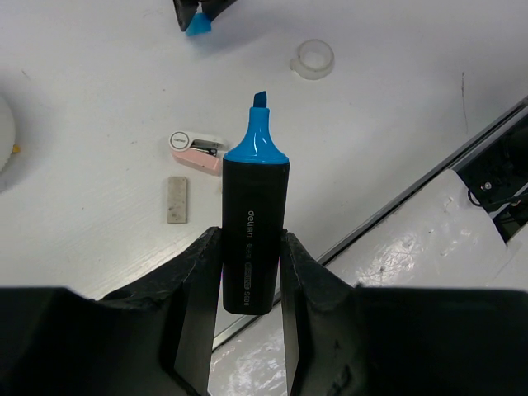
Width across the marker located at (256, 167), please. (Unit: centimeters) 2.6 centimeters
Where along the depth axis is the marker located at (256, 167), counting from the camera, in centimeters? 12.9 centimeters
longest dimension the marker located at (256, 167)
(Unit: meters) 0.100 meters
